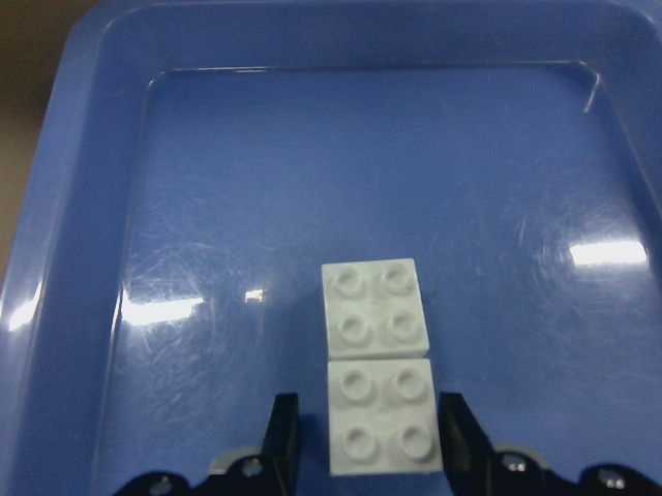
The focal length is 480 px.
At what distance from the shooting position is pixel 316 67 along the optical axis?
0.233m

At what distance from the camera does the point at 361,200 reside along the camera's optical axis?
19.9cm

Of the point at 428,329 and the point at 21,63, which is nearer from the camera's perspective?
the point at 428,329

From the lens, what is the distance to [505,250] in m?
0.190

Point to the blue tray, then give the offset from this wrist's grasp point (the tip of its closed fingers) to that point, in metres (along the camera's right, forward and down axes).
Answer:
(93, 258), offset (-0.096, 0.009, -0.054)

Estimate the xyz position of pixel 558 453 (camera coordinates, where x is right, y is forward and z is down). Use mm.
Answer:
(73, 157, 67)

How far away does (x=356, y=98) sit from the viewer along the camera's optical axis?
0.225 metres

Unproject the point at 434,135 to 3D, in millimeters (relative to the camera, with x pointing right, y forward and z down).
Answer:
(46, 216, -50)

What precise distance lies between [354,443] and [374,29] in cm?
17.9

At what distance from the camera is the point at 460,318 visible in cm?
17.7

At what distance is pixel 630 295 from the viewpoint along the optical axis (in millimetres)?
183

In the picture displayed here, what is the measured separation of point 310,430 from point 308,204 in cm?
8.7

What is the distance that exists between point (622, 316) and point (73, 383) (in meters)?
0.192

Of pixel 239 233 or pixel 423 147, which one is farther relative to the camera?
pixel 423 147

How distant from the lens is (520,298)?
18.1cm

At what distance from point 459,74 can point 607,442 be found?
0.169m

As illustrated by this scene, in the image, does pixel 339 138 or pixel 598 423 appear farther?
pixel 339 138

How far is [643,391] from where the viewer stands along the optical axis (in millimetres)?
166
